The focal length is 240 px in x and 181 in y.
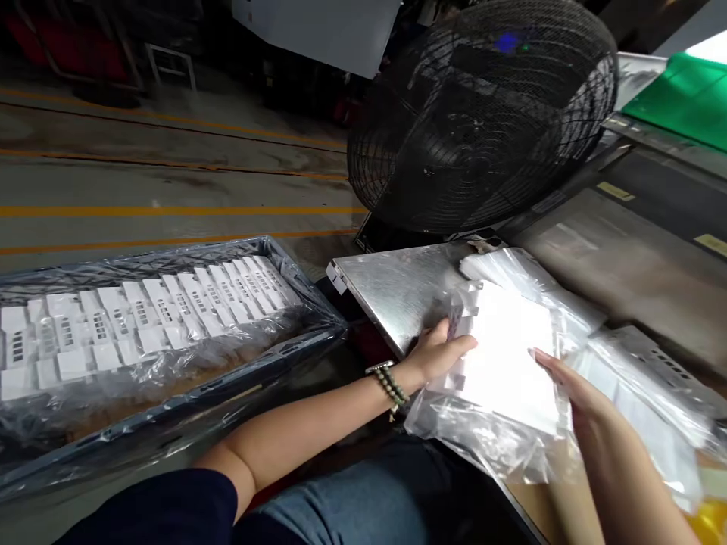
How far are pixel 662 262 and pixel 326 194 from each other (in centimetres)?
196.1

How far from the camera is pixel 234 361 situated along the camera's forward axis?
0.59 meters

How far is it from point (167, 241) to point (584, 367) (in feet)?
5.43

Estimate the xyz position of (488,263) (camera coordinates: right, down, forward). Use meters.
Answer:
(0.286, -0.026, 0.531)

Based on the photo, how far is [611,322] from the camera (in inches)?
20.93

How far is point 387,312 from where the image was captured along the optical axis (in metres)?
0.41

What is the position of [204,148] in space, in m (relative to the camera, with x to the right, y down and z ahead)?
(-1.212, -1.252, 1.873)

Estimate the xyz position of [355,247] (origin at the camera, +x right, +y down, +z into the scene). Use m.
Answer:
(-0.053, -0.228, 1.677)

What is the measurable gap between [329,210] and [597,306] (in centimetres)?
160.9

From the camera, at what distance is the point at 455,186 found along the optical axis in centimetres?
58.3

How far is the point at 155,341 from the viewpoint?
0.48 metres

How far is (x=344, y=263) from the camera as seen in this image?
48.2cm

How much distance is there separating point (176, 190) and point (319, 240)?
38.36 inches

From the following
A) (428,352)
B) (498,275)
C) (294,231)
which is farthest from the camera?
(294,231)

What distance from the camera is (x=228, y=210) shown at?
4.670 ft

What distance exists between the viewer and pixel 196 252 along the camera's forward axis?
22.41 inches

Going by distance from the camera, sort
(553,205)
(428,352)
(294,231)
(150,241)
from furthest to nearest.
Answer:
(294,231), (150,241), (553,205), (428,352)

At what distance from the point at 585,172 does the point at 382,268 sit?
53.5 cm

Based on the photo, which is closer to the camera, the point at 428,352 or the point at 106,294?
the point at 428,352

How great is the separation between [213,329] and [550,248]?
2.776 ft

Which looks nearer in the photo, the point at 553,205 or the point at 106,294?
the point at 106,294

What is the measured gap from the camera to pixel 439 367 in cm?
26.7
